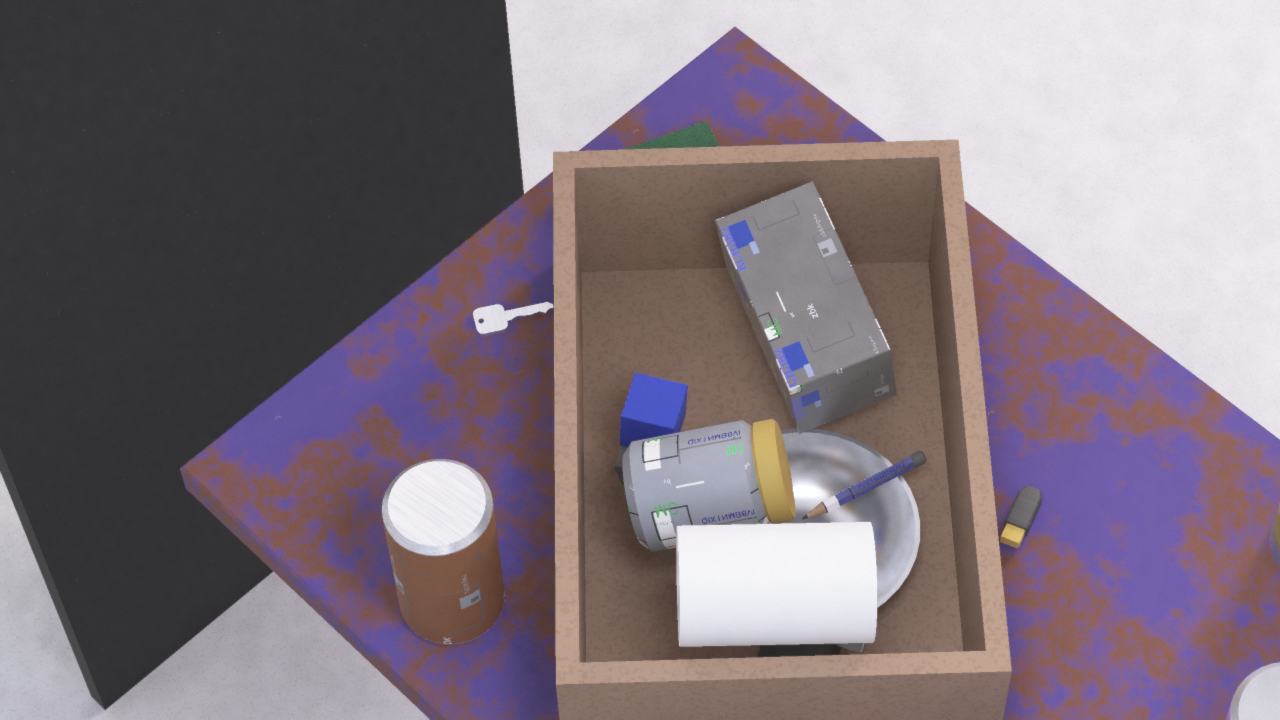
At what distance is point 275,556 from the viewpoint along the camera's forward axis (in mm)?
1858

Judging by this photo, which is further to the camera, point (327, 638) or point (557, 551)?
point (327, 638)

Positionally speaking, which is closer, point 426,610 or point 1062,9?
point 426,610

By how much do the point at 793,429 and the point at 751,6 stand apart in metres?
1.251

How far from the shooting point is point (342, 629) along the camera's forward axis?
6.051ft

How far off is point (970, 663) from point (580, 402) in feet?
1.064

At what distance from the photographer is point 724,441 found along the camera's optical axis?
68.67 inches

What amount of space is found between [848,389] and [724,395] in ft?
0.398

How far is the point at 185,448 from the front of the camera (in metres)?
2.431

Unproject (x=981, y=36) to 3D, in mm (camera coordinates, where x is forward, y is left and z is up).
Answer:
(3003, -351, 332)

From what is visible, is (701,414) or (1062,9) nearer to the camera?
(701,414)

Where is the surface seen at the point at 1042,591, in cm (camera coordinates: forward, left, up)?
(183.0, -25.2, -14.5)

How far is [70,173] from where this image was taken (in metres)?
2.081

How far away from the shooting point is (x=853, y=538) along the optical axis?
166.0cm

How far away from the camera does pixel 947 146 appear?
6.139 ft

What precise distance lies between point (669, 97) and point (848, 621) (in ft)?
1.725

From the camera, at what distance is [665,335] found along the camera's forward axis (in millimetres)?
1938

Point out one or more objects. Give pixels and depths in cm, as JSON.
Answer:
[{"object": "block", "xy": [652, 409], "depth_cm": 179.7}, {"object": "pencil", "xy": [868, 484], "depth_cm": 182.0}]
